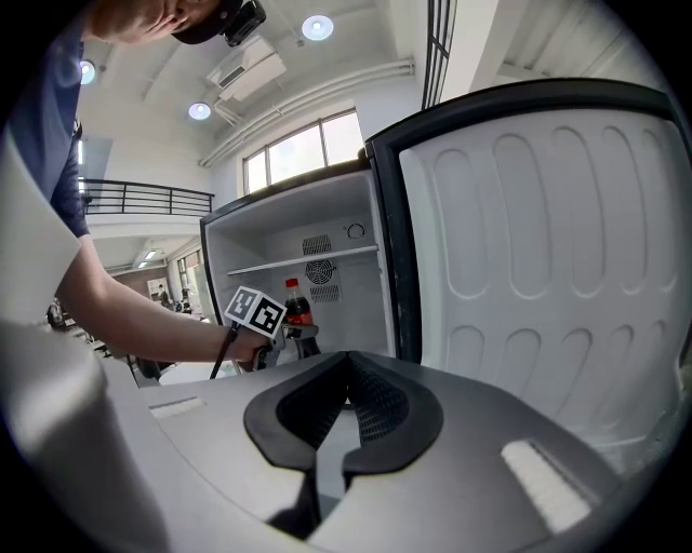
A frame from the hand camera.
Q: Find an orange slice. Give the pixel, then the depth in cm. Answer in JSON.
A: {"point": null, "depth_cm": null}
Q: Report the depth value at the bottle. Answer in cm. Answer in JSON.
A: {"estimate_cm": 36.4}
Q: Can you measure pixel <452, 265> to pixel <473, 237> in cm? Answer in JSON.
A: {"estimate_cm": 3.4}
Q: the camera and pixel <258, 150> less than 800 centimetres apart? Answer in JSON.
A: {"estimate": true}
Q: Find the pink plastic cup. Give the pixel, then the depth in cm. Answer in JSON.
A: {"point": null, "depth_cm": null}
